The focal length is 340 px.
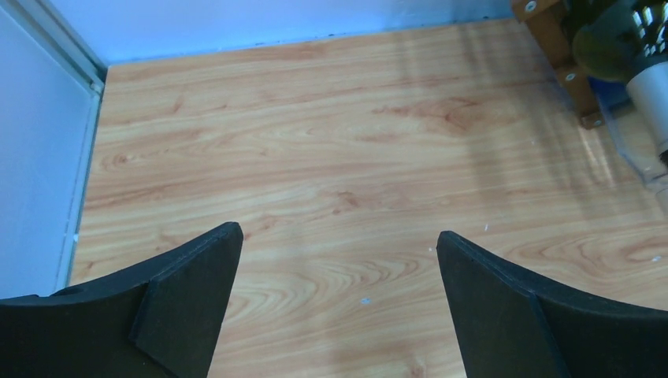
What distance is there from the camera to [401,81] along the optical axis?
1.416ft

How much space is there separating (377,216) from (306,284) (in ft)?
0.329

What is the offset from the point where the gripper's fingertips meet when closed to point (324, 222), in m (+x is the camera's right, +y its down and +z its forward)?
(-0.016, 0.013, 0.207)

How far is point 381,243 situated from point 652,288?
10.25 inches

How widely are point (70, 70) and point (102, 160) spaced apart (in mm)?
148

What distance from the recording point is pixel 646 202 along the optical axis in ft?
1.172

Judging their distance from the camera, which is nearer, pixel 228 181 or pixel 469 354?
pixel 469 354

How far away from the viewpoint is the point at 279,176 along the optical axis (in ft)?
1.243

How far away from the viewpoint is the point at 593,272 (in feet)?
1.077

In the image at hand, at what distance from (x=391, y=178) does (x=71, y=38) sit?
17.20 inches

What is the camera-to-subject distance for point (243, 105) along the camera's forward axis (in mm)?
421

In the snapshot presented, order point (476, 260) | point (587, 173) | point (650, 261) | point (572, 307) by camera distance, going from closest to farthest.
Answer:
point (572, 307) → point (476, 260) → point (650, 261) → point (587, 173)

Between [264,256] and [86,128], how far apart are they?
30.5cm

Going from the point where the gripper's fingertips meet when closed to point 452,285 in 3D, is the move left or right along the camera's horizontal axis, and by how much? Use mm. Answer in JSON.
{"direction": "right", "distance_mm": 44}

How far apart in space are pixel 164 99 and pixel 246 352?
32.0 cm

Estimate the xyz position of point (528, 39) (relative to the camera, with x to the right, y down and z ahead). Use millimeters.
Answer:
(257, -208, 457)

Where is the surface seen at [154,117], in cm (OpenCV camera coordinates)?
(-22.8, -9.2, 41.6)

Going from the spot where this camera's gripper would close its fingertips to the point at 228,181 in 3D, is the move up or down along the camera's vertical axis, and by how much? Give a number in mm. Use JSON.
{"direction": "up", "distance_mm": 31}

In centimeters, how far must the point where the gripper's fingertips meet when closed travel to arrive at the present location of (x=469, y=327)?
6.3

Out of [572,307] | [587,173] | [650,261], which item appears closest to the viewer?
[572,307]

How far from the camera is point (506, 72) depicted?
43.5 centimetres

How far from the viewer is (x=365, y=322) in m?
0.314

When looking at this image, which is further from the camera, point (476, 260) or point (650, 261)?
point (650, 261)

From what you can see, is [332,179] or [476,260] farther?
[332,179]

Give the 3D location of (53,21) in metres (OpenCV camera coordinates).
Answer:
(-0.340, -0.202, 0.399)

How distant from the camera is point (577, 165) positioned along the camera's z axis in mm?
377

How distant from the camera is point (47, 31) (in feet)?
1.312
